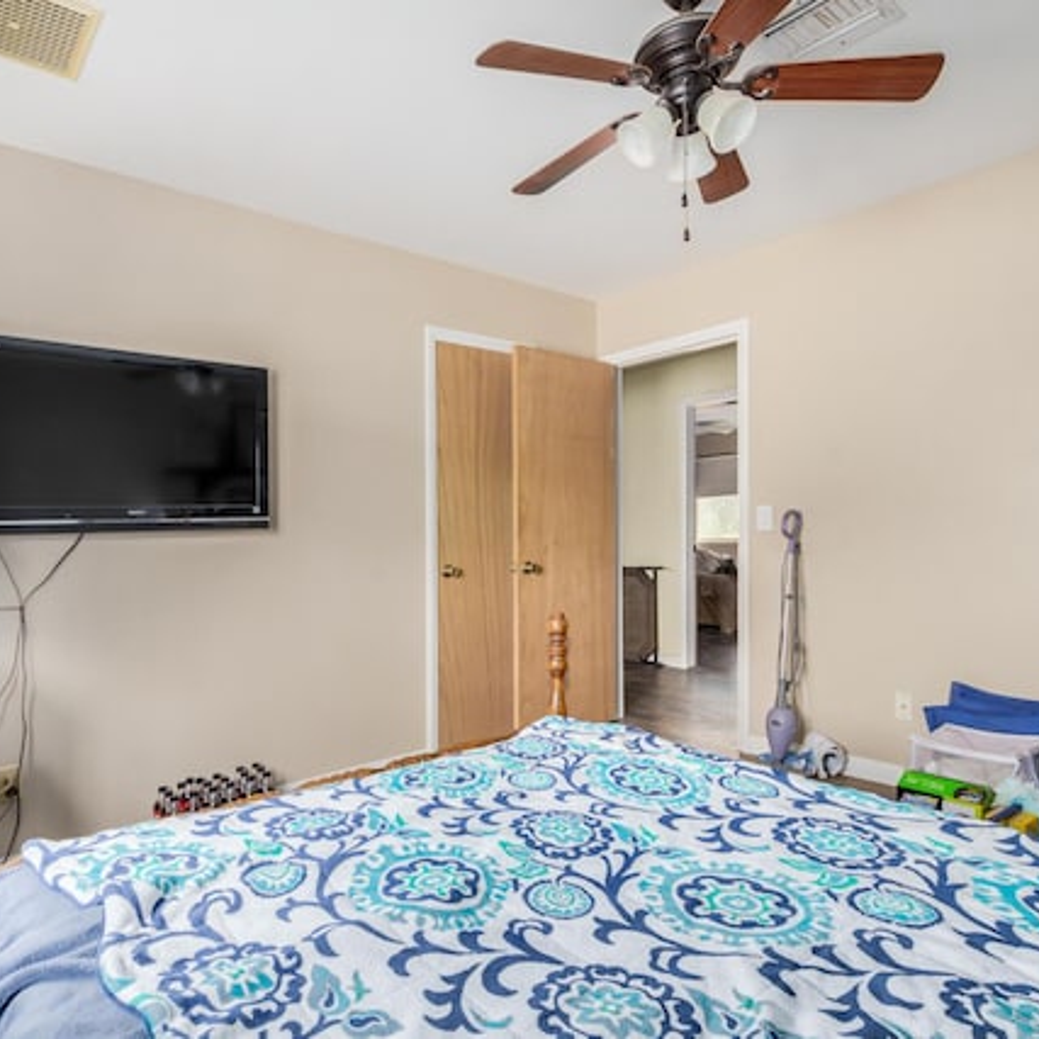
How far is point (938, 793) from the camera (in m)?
2.52
